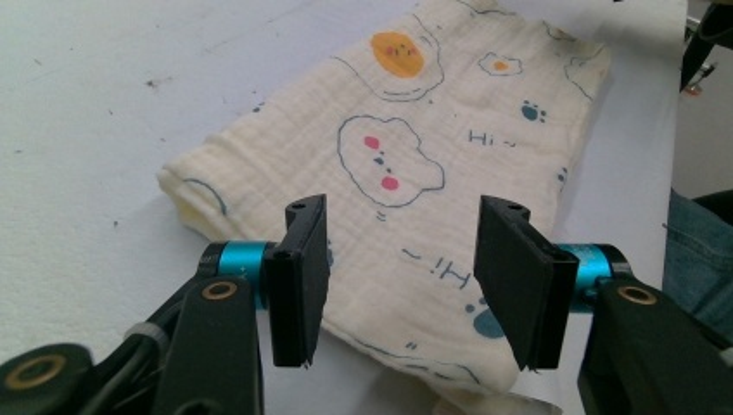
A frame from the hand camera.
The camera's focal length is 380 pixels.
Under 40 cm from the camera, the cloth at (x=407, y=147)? Yes
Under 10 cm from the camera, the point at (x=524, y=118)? No
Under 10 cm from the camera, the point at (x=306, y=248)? Yes
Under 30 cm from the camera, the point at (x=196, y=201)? Yes
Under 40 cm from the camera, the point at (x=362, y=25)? Yes
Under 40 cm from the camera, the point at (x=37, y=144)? Yes
